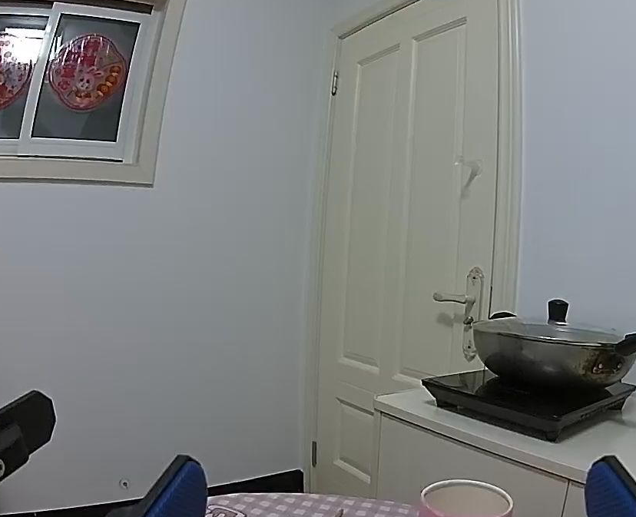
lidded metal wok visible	Yes.
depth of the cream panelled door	1.46 metres.
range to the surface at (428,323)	1.40 metres.
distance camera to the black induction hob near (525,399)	0.68 metres.
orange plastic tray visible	No.
